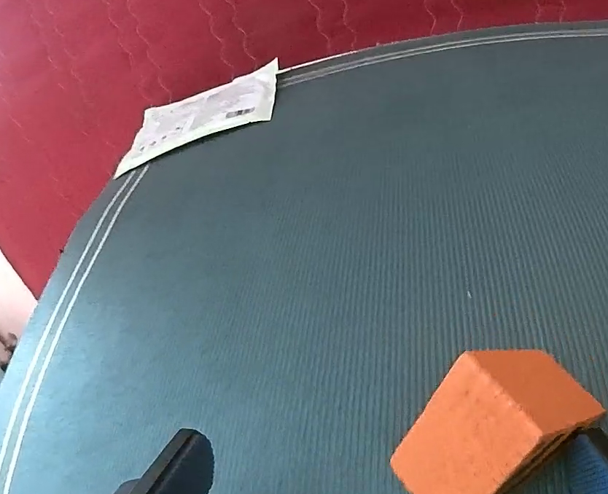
depth reading for the spot at (103, 395):
18.0 cm.
farther from camera (the spot at (402, 326) vs the spot at (303, 132)):
The spot at (303, 132).
distance from the spot at (103, 395) to the spot at (539, 403):
17.4 cm.
the spot at (269, 64) observed depth:
38.7 cm.
